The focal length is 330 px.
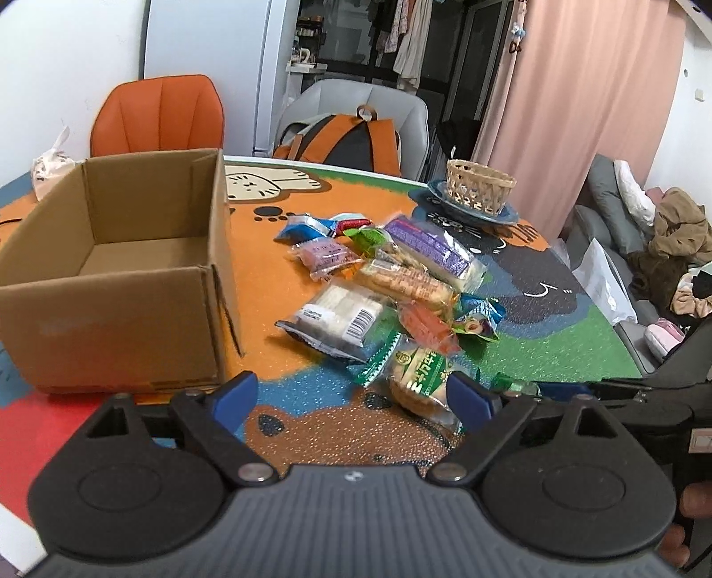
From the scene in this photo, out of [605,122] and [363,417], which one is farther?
[605,122]

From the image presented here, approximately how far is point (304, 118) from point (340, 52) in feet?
8.135

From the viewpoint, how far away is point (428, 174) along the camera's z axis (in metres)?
1.891

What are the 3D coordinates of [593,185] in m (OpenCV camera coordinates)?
(1.528, -0.702, 1.605)

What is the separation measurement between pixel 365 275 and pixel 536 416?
0.224 metres

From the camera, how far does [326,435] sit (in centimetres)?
19.2

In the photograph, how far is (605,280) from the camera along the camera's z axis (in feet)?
3.757

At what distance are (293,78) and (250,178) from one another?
1500 mm

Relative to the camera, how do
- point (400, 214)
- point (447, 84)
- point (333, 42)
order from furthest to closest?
point (447, 84) > point (333, 42) > point (400, 214)

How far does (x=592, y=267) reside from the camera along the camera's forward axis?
47.98 inches

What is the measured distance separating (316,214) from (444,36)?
3.293 meters

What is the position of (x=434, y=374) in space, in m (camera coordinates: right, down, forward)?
(0.056, 0.053, 0.217)

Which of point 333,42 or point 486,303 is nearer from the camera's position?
point 486,303

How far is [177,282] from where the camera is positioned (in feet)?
0.447

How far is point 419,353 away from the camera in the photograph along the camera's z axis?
23.1 centimetres

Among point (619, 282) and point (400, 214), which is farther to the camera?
point (619, 282)

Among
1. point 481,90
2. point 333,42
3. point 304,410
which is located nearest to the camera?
point 304,410

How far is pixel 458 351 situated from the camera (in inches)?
9.96

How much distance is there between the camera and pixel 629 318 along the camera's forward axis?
1.054m

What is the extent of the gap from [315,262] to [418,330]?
110 mm

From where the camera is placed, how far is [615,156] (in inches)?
60.49

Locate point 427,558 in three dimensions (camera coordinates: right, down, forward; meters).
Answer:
(0.011, 0.040, 0.038)

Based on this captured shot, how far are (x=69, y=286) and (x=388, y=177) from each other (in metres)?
0.570
